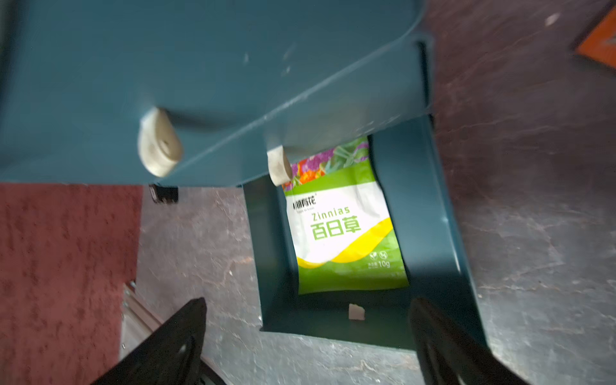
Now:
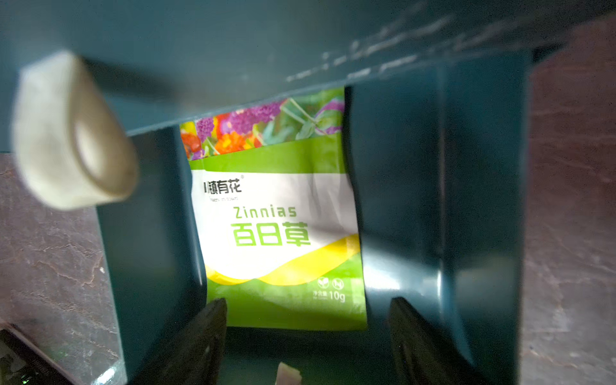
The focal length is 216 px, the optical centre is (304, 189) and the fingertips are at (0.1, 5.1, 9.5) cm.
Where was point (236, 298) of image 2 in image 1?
[318, 276]
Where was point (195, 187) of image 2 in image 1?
[288, 207]
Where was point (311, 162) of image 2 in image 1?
[354, 178]
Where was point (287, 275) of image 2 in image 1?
[349, 254]
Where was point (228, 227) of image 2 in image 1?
[309, 228]
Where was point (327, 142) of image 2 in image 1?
[362, 165]
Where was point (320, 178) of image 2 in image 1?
[361, 186]
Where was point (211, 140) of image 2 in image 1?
[296, 177]
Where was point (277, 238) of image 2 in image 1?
[339, 230]
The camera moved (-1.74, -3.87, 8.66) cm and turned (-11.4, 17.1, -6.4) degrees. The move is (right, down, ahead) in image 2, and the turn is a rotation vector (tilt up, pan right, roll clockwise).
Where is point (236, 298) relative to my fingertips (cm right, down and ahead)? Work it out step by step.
Match in image 1: (318, 276)
Lens distortion: small
With the camera's turn undone = (318, 276) rotated by (11.4, -17.1, 6.4) degrees = (246, 228)
Shift in y = 228 - 298 = -70 px
Pixels from centre = 228 - 189 = 39 px
Depth = (focal length × move down - pixels from centre × move ahead) / shift = (216 × (-3.87) - 39 × 8.66) / (-70) = (-835.92 - 337.74) / (-70) = -1173.66 / (-70) = 16.8 cm
Right of the camera ≈ -5.3 cm
Down from the camera ≈ 7.9 cm
Offset = (right, down, depth) - fingertips = (-5.3, 7.9, 16.8) - (0.1, 5.1, 9.5) = (-5.4, 2.8, 7.3) cm
Between the fingers? no
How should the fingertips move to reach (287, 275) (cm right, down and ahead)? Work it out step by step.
Match in image 1: (349, 254)
Lens distortion: small
With the camera's turn undone = (349, 254) rotated by (11.4, -17.1, 6.4) degrees = (279, 209)
Shift in y = 209 - 275 = -66 px
Pixels from centre = 209 - 189 = 20 px
Depth = (focal length × move down - pixels from centre × move ahead) / shift = (216 × (-3.87) - 20 × 8.66) / (-66) = (-835.92 - 173.2) / (-66) = -1009.12 / (-66) = 15.3 cm
Right of the camera ≈ -1.2 cm
Down from the camera ≈ 5.7 cm
Offset = (right, down, depth) - fingertips = (-1.2, 5.7, 15.3) - (0.1, 5.1, 9.5) = (-1.3, 0.6, 5.8) cm
Between the fingers? no
